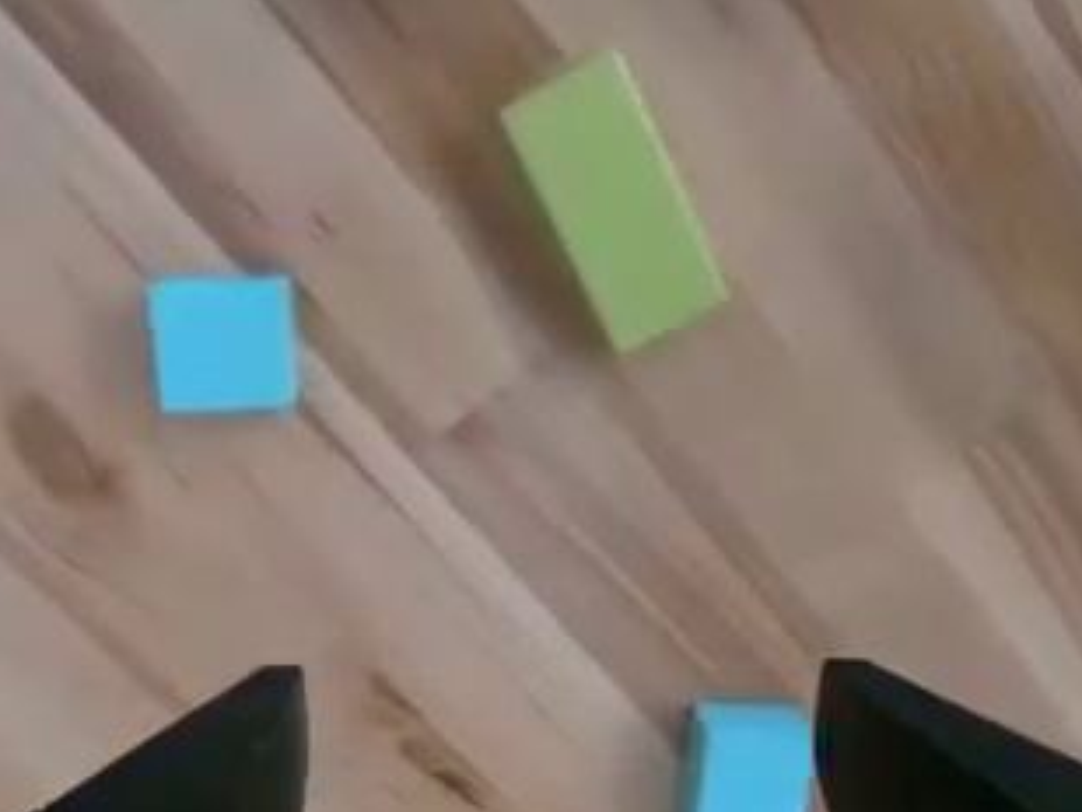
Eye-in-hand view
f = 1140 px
If the image is turned a quarter turn counterclockwise, does the green bar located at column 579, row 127 end up higher or lower than the teal block located at column 751, row 768?
a: lower
b: higher
-> a
If I put my fingers on the right side of the teal block located at column 751, row 768, from the camera's view, are they between the teal block located at column 751, row 768 and the green bar?
a: yes
b: no
-> b
After rotating the image 180 degrees, would the teal block located at column 751, row 768 be shown lower than the green bar?
a: no
b: yes
-> a
If this photo were flipped upside down, would the green bar appear below the teal block located at column 751, row 768?
a: yes
b: no
-> a
